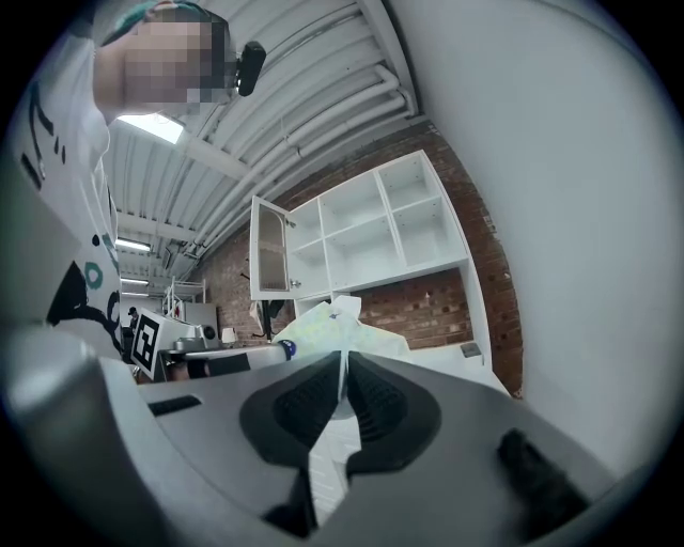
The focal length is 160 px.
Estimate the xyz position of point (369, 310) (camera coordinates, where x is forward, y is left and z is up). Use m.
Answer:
(1.096, -0.164, -0.274)

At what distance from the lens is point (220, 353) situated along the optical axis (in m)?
0.12

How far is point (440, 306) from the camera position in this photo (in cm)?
88.5

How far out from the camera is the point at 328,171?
1.47 meters

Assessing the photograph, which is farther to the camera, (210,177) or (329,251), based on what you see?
(210,177)

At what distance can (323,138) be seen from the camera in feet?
3.80

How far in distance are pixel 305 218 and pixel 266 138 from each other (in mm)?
1148

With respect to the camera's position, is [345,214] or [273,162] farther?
[273,162]

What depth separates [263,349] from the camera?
0.450 ft

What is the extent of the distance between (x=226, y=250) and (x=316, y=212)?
2100 millimetres

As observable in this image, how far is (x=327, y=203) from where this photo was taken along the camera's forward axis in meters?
1.11

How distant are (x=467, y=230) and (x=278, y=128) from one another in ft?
6.36

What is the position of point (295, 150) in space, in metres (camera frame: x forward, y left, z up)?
(1.271, 0.469, 1.134)

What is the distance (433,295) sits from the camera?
915 mm

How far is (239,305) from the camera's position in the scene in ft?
6.19

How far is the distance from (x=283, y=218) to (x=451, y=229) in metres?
1.06

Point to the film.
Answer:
[342,372]

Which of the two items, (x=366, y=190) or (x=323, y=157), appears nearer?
(x=366, y=190)
